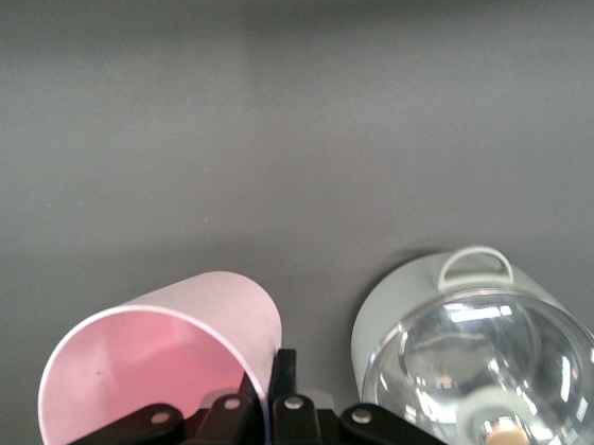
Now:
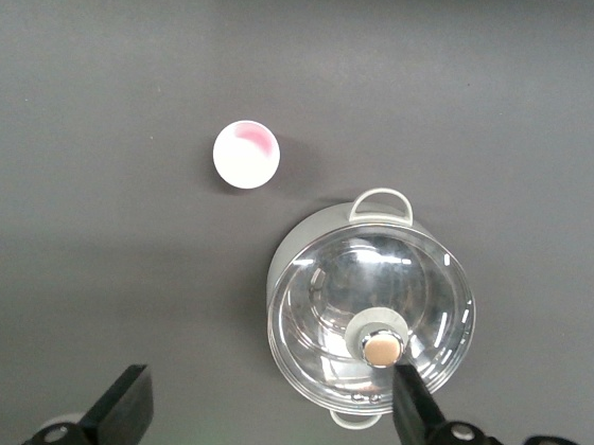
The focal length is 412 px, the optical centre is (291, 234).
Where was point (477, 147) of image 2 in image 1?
[569, 166]
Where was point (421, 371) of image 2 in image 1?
[549, 440]
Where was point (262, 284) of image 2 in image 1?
[345, 351]
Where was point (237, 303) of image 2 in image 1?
[321, 374]
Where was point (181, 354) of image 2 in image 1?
hidden
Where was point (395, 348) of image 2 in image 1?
[522, 439]
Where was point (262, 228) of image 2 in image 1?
[336, 293]
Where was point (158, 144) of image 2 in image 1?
[214, 225]
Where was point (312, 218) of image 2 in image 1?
[391, 281]
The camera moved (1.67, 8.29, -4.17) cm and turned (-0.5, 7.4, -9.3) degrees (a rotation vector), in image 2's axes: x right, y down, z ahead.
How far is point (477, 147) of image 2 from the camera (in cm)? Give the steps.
Match in image 1: (569, 166)
Lens distortion: small
Without the rotation = (569, 166) rotated by (0.5, -7.4, 9.3) degrees = (505, 206)
Shift in y = 206 - 147 = 59 px
Pixels from centre = 206 - 234 = -28 px
Depth = (focal length * move down - pixels from centre * move ahead) / shift = (412 * 8.29 - (-28) * (-4.17)) / 59 = (3415.48 - 116.76) / 59 = 3298.72 / 59 = 55.9 cm
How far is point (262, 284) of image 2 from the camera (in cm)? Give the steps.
Match in image 1: (345, 351)
Lens distortion: small
Without the rotation = (345, 351) rotated by (0.5, -7.4, 9.3) degrees = (273, 349)
Shift in y = 349 - 284 = 65 px
Pixels from centre = 349 - 234 = 115 px
Depth = (focal length * move down - pixels from centre * move ahead) / shift = (412 * 8.29 - 115 * (-4.17)) / 65 = (3415.48 - (-479.55)) / 65 = 3895.03 / 65 = 59.9 cm
